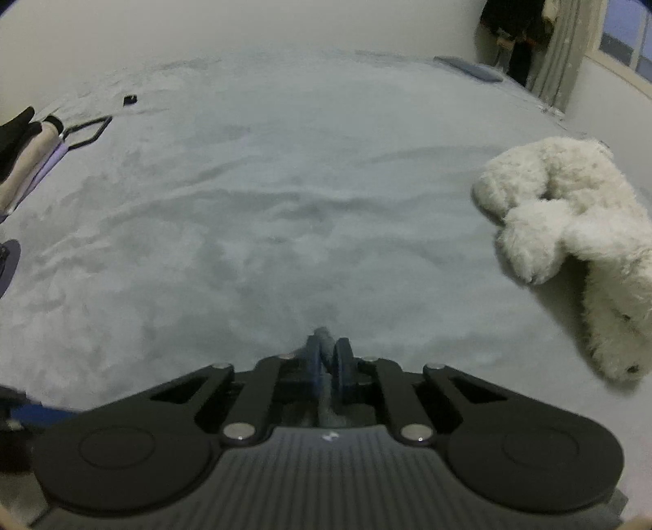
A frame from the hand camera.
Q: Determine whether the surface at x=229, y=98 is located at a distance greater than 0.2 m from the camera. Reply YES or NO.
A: YES
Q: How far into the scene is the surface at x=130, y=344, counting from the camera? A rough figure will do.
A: about 0.15 m
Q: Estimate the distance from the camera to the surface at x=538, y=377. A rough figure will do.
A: about 0.16 m
